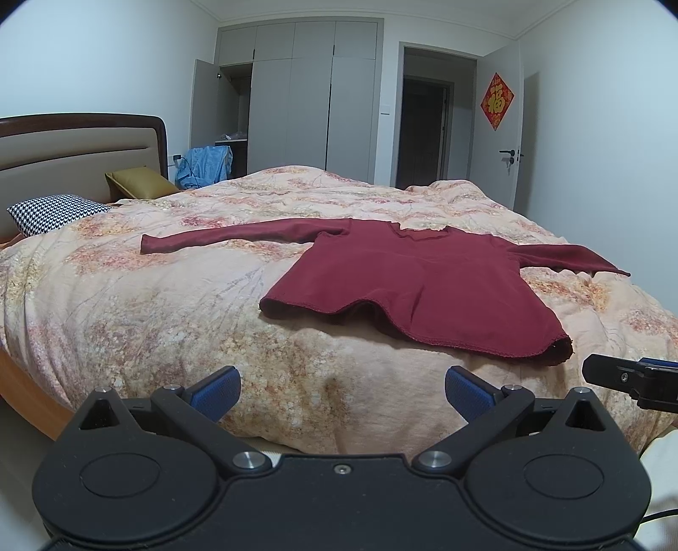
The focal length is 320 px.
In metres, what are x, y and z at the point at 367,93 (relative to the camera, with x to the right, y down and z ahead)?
(0.239, -1.954, 2.693)

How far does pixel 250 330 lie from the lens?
1.075ft

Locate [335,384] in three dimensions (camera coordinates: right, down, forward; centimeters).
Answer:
(-0.7, 8.6, 28.2)

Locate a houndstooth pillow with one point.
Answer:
(55, 212)

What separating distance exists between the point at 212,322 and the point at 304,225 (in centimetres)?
38.8

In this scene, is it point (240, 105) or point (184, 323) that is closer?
point (184, 323)

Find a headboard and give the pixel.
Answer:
(76, 148)

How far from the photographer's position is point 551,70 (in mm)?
1781

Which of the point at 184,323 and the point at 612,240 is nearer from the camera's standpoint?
the point at 184,323

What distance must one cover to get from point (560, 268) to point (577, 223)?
179.4 centimetres

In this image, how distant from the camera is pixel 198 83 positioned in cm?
241.7

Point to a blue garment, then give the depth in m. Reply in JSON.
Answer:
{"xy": [208, 163], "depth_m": 2.546}

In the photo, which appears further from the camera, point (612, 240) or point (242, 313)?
point (612, 240)

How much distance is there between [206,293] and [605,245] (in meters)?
2.246

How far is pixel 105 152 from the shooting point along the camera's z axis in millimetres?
1343

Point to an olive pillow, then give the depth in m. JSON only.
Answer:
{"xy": [140, 182], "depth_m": 1.513}

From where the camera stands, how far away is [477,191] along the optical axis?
56.33 inches

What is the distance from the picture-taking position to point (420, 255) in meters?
0.575

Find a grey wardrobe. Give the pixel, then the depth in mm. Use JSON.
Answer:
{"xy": [314, 93], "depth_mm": 2711}

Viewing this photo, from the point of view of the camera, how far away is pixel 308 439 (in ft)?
0.876

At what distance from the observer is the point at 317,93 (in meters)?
2.710

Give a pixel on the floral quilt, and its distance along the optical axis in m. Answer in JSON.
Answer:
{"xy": [170, 297], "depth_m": 0.365}

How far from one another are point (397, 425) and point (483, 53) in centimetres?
361.6
